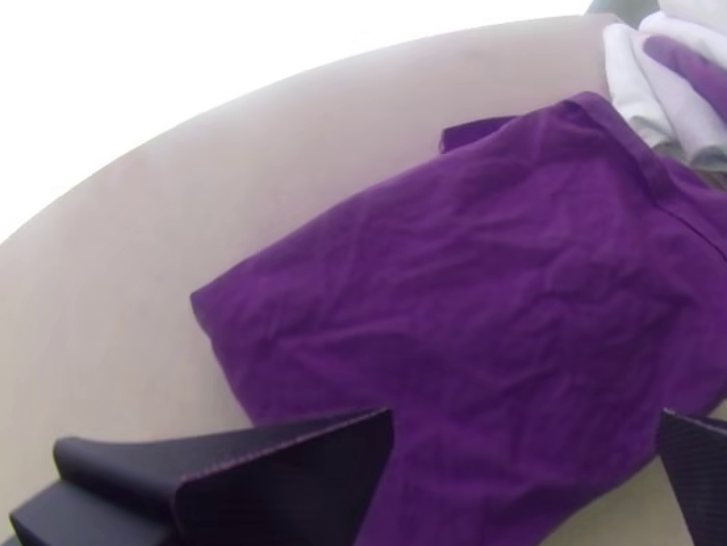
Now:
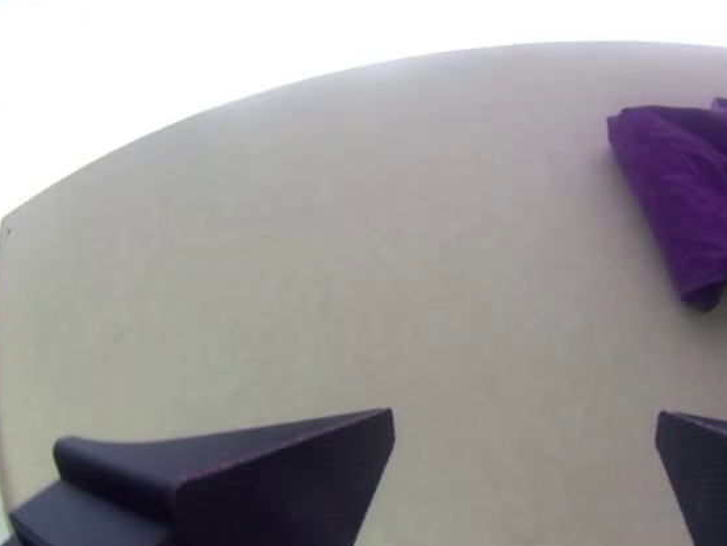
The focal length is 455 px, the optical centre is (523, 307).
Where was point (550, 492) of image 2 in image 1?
out of view
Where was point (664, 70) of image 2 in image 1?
[361, 106]
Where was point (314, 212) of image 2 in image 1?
out of view
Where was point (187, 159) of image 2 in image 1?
out of view
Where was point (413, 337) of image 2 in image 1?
out of view
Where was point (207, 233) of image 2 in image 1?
out of view
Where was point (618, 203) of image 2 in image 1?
hidden
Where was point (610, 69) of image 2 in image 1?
[256, 146]
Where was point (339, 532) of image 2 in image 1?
on the gripper
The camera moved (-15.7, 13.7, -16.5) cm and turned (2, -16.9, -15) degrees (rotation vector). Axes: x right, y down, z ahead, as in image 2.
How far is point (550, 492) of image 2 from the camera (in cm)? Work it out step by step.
Same point in image 1: out of view, so can't triangulate
Estimated depth ≈ 27.0 cm
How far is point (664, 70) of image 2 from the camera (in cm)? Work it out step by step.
Same point in image 1: (361, 106)
Lens distortion: too large to triangulate
Estimated depth ≈ 47.1 cm
